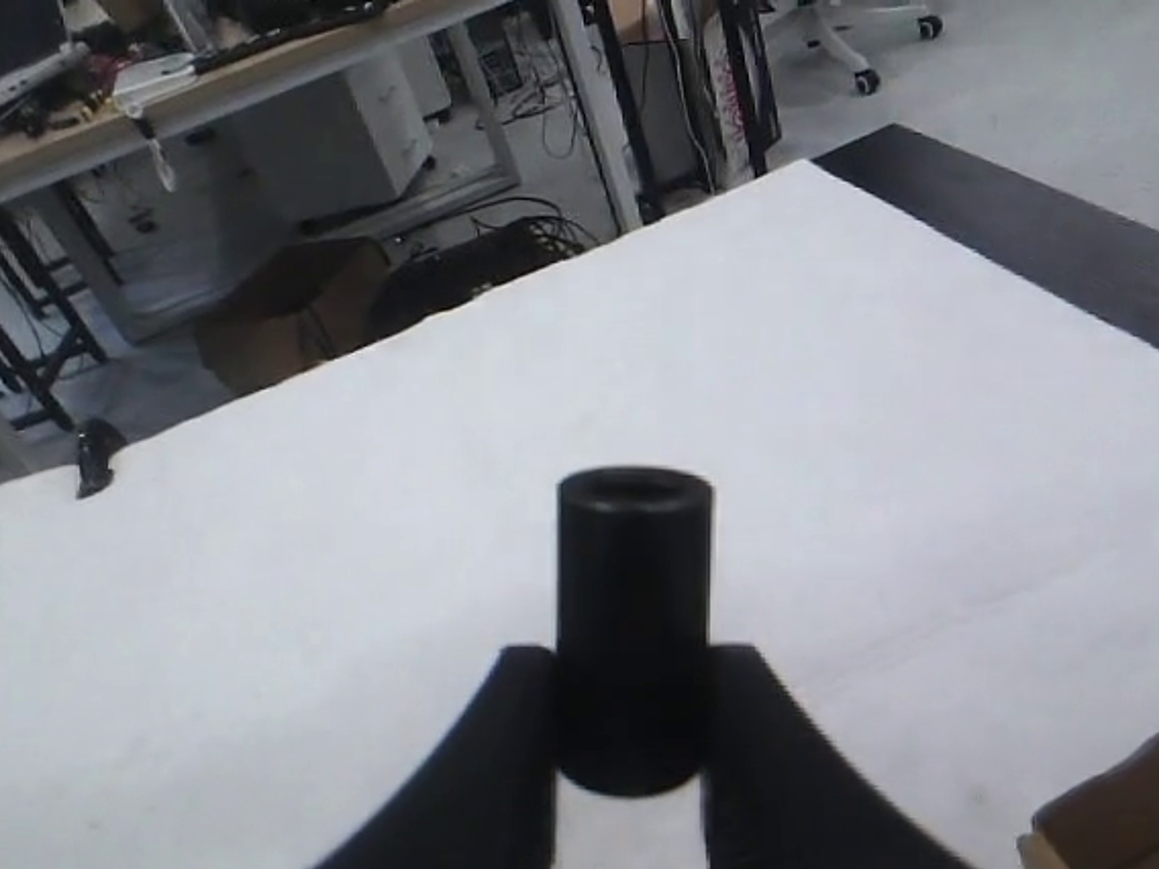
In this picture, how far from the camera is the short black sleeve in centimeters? 10.4
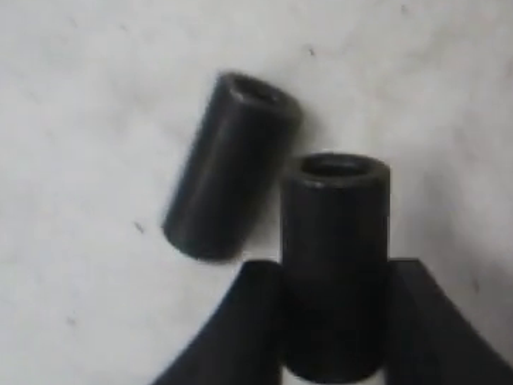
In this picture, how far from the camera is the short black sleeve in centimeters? 10.7
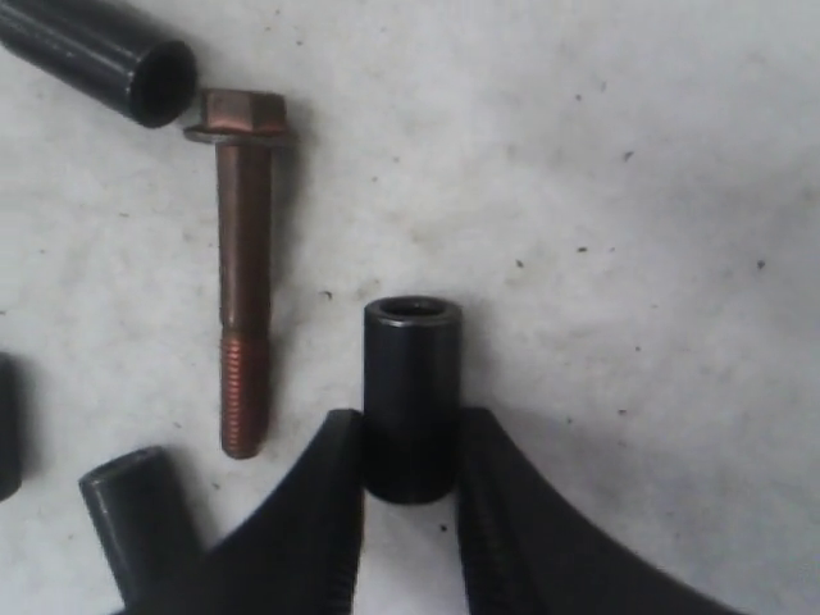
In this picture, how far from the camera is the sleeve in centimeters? 10.4
